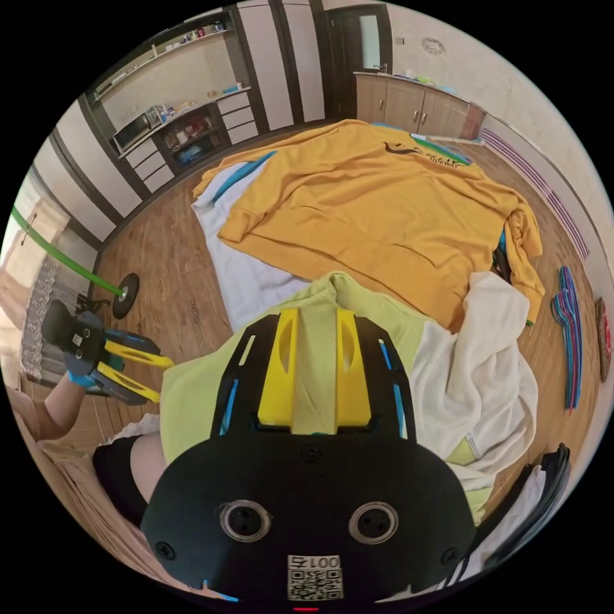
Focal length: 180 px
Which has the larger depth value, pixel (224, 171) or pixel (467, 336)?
Pixel (224, 171)
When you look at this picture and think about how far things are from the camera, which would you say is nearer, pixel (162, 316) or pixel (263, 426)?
Pixel (263, 426)
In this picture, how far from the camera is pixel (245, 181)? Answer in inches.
12.8 inches
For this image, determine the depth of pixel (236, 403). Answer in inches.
2.4 inches
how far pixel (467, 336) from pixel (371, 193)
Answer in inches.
10.1 inches
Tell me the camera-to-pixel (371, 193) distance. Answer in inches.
9.9 inches
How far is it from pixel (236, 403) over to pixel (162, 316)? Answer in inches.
52.1 inches
